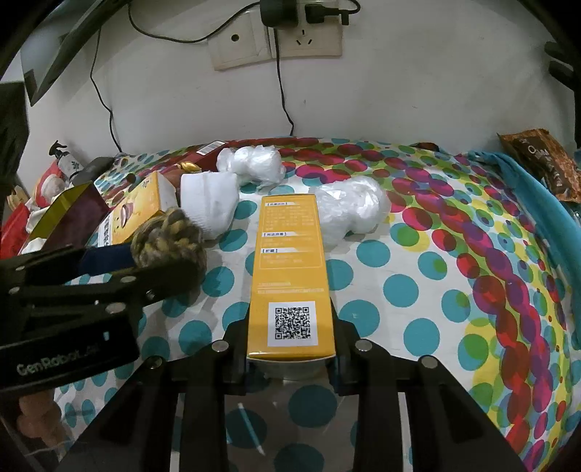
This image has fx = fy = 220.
Does the camera see point 276,432 from a shorter distance than point 308,138?
=> Yes
how far away is point 175,380 from the camera in this shot
=> 6.3 cm
How much larger is the depth of point 280,137 than that of point 466,297?
=> 17.9 cm
Can you see whether point 456,136 or point 138,242 is farther from the camera?
=> Point 456,136
Taking depth into account, what's the distance between point 456,136 and point 280,137?
=> 25.7 cm
